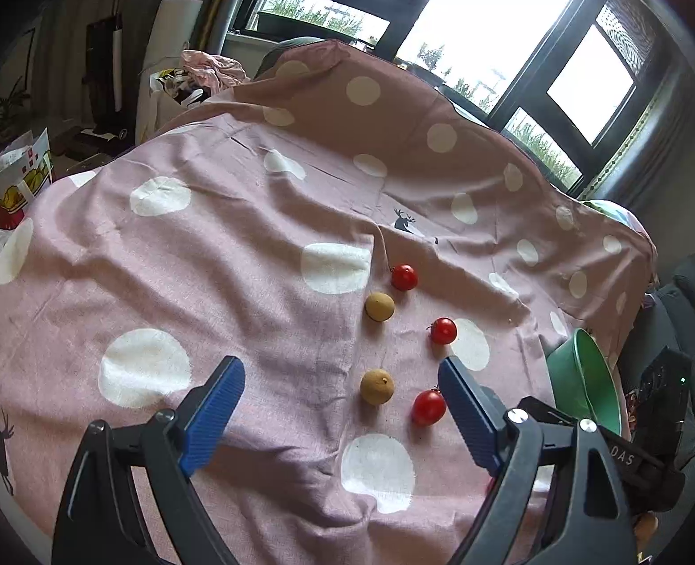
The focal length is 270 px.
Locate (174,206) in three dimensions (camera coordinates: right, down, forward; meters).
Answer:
(-0.169, -0.075, 0.222)

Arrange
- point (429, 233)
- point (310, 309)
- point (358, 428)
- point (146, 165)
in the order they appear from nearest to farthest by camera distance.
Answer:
1. point (358, 428)
2. point (310, 309)
3. point (146, 165)
4. point (429, 233)

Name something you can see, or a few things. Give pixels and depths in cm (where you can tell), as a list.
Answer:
- pink dotted cloth (237,271): 21.1 cm
- printed bag (18,181)
- tomato (428,407): 19.3 cm
- longan (377,386): 18.6 cm

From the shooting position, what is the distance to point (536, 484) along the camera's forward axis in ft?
0.577

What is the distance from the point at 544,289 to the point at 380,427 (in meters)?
0.538

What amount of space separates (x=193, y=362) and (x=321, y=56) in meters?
0.575

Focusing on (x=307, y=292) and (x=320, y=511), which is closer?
(x=320, y=511)

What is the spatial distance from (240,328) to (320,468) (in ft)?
0.382

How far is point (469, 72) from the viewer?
884 mm

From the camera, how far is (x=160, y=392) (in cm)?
12.2

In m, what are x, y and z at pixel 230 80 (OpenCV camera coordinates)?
(-0.255, -0.444, 0.437)

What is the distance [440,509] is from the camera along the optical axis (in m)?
0.143

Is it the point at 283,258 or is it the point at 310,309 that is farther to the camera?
the point at 283,258

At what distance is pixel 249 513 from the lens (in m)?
0.106

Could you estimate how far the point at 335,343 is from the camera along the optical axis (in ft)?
0.618

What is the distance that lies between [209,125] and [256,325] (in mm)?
331

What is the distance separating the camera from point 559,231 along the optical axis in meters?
0.538

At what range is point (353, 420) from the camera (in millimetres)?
183
